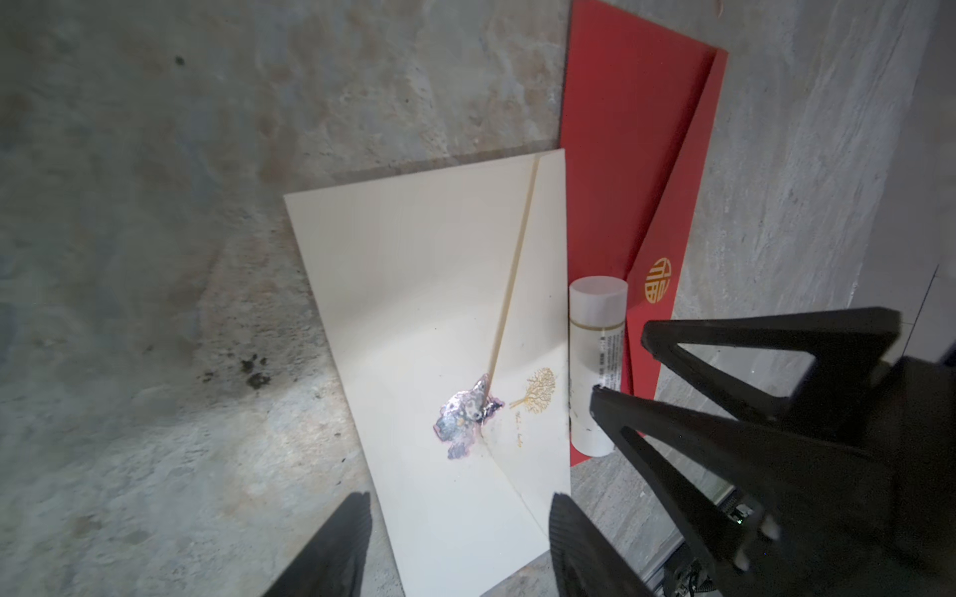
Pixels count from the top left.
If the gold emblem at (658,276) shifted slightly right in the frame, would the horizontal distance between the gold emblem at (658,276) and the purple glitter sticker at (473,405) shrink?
No.

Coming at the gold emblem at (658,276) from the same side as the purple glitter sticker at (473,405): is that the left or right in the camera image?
Left.

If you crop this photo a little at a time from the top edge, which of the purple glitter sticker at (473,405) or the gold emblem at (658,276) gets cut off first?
The gold emblem.

